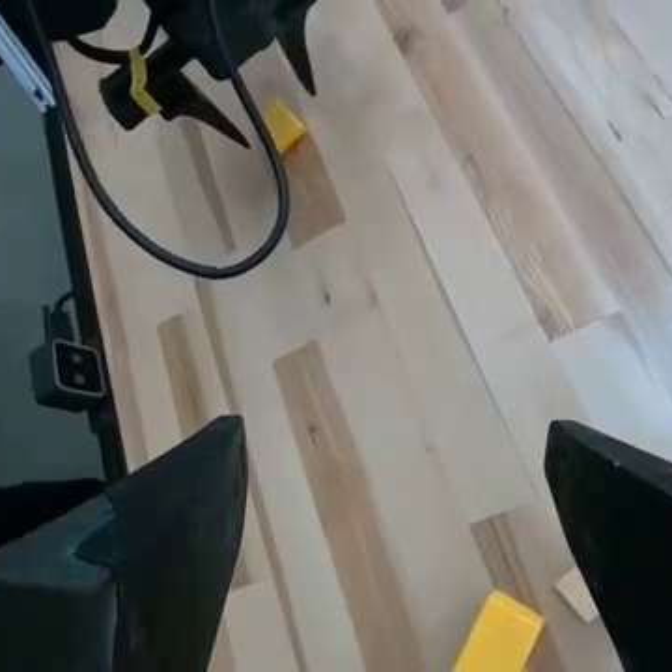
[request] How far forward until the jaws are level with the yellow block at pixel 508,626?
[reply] 6 inches.
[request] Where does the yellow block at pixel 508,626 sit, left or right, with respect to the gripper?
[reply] Right.
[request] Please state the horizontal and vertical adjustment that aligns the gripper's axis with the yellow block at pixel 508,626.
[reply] 3 inches right / 7 inches down.
